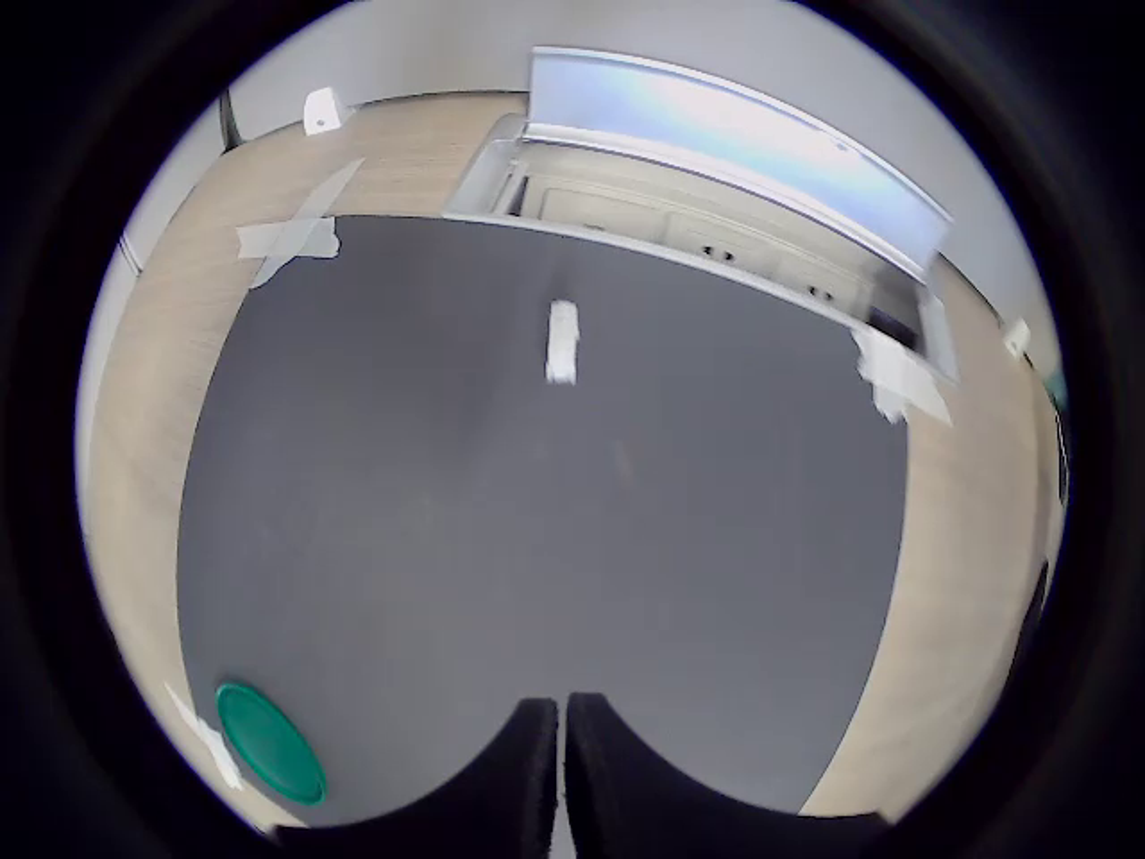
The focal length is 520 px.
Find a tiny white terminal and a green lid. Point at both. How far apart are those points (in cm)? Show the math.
Tiny white terminal: pixel (564, 342), depth ~ 20.2 cm
Green lid: pixel (271, 741), depth ~ 15.3 cm
Offset across the image ~ 26.6 cm
Depth offset = 20.2 - 15.3 = 4.9 cm
Total distance = sqrt(offset across the image**2 + depth offset**2) = sqrt(26.6**2 + 4.9**2) = 27.0 cm
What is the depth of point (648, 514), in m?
0.201
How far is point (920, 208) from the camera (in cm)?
20.8
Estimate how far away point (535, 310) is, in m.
0.223
